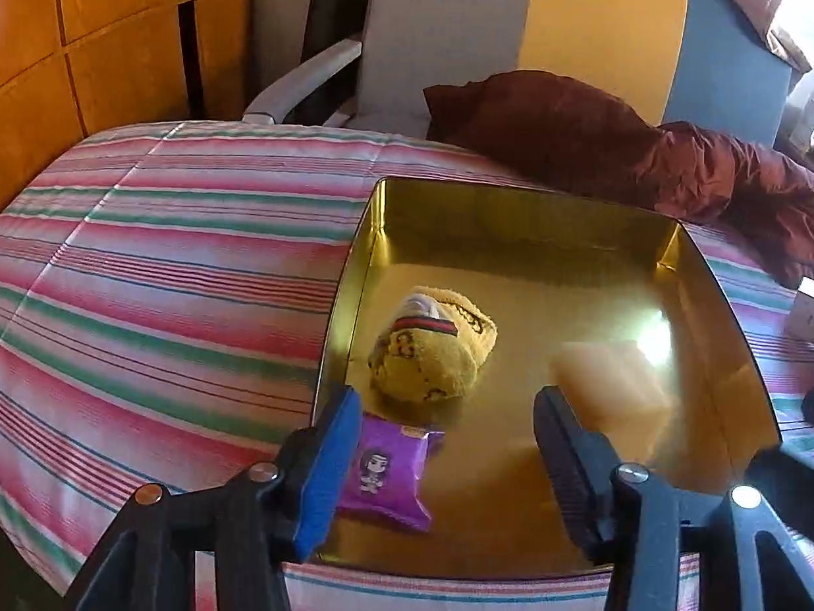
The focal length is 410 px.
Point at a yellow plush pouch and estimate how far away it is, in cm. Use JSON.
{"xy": [433, 346], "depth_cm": 21.9}
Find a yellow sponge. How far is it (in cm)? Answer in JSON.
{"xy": [614, 376], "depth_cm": 17.5}
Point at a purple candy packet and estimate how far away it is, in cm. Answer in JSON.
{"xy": [387, 471], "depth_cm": 18.0}
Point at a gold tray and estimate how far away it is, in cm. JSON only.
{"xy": [706, 280], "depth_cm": 28.6}
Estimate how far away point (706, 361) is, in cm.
27.3
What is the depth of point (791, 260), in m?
0.380
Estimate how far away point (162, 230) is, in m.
0.317
